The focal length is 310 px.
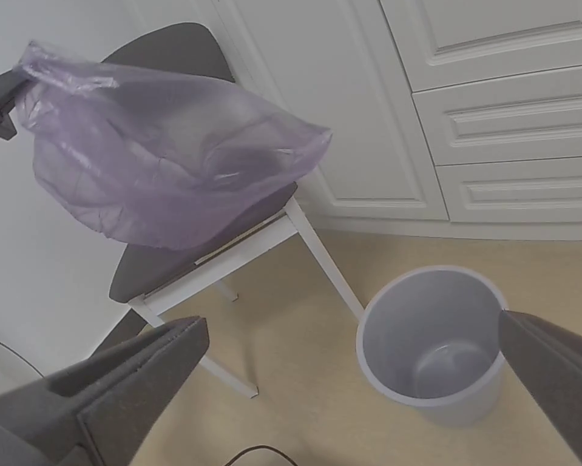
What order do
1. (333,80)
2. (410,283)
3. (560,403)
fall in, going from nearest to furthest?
(560,403) → (410,283) → (333,80)

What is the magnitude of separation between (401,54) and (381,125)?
0.582 feet

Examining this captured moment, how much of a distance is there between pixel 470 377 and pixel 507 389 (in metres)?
0.074

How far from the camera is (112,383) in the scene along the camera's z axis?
62 mm

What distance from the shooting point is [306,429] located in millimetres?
650

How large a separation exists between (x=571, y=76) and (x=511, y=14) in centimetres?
14.5

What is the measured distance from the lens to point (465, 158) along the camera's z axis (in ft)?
1.902

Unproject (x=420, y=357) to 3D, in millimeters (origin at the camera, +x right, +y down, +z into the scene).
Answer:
(257, 267, 610)

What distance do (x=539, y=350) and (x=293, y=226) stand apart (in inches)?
19.90

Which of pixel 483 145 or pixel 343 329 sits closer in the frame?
pixel 483 145

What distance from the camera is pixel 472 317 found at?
507mm

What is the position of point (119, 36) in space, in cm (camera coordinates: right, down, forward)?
(-59.4, -60.3, 84.9)

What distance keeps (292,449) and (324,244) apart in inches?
24.46

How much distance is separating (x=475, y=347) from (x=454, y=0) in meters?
0.644

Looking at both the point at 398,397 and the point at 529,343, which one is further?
the point at 398,397

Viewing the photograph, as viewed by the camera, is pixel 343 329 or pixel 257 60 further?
pixel 343 329

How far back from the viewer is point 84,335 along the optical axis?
1.066 m

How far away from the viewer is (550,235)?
0.597 metres

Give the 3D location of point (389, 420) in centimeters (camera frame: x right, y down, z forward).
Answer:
(18.0, 38.0, 57.6)

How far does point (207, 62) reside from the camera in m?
0.691

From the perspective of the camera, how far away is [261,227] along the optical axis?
555mm

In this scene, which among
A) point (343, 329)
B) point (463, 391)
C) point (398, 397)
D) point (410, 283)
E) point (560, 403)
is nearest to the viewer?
point (560, 403)

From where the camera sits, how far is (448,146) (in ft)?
1.912
